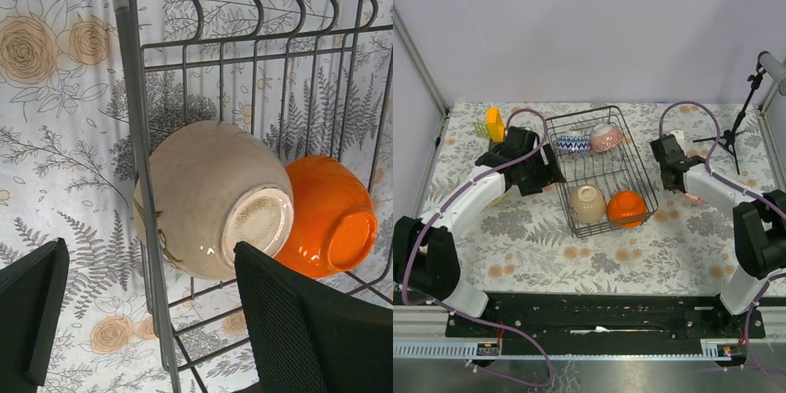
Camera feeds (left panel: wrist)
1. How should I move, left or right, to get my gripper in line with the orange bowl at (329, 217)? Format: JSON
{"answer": "right"}
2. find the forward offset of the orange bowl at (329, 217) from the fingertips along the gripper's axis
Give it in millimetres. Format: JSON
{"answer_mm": 83}
